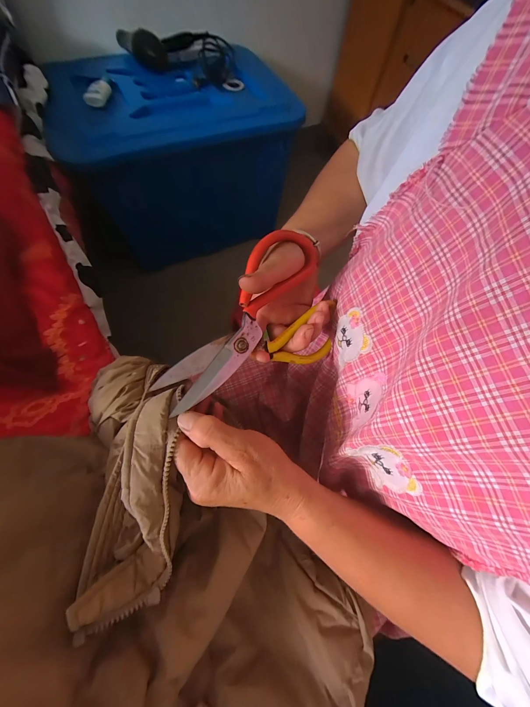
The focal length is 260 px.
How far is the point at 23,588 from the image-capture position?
0.183 meters

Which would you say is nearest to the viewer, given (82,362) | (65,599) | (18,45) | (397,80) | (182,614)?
(65,599)

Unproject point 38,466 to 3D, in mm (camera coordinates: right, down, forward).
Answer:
(-223, 111, 255)

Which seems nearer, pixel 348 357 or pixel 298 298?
pixel 348 357

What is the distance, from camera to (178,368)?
208 millimetres

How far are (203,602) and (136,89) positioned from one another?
120.1 centimetres

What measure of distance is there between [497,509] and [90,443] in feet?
1.207

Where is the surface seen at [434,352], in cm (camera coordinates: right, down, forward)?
(10.9, 0.0, 16.7)

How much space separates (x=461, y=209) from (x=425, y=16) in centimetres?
128.6

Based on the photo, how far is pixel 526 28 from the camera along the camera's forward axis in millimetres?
140

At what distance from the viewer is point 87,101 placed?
0.726 meters

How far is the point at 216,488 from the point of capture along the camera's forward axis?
0.189 metres

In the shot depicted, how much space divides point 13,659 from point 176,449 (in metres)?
0.151

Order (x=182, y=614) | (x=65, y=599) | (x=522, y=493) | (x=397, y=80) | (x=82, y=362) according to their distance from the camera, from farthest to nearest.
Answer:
(x=397, y=80) → (x=82, y=362) → (x=182, y=614) → (x=65, y=599) → (x=522, y=493)

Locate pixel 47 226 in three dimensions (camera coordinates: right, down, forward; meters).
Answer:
(-0.418, -0.244, 0.499)

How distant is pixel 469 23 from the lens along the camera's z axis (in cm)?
17.6

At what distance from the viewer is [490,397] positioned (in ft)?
0.485

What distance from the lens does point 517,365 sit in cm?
14.0

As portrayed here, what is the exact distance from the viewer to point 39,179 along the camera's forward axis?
0.564 m

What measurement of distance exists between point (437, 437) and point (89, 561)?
0.281 m

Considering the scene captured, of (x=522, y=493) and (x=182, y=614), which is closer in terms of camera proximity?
(x=522, y=493)

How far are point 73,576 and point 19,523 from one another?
62 mm

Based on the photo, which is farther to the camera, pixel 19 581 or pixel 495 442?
pixel 19 581
